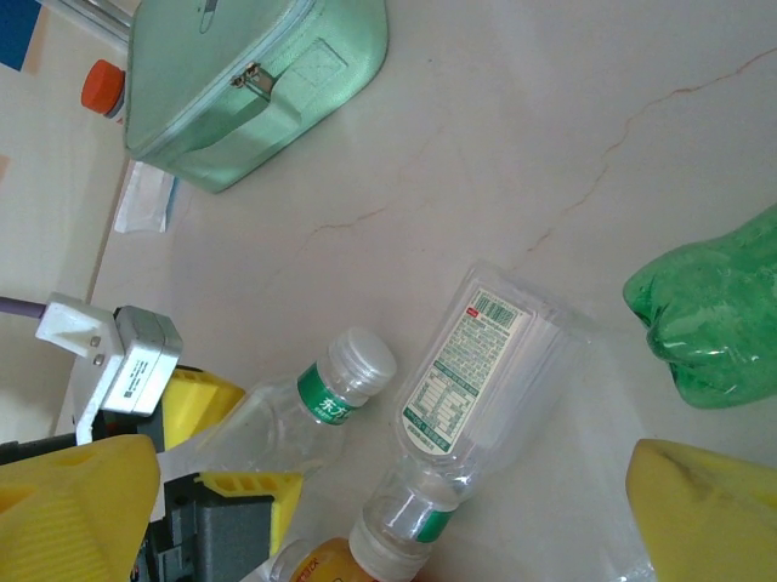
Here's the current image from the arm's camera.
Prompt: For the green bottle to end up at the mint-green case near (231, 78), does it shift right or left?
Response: left

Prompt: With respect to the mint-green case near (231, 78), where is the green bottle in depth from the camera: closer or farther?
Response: closer

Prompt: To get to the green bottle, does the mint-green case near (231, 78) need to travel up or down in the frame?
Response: down

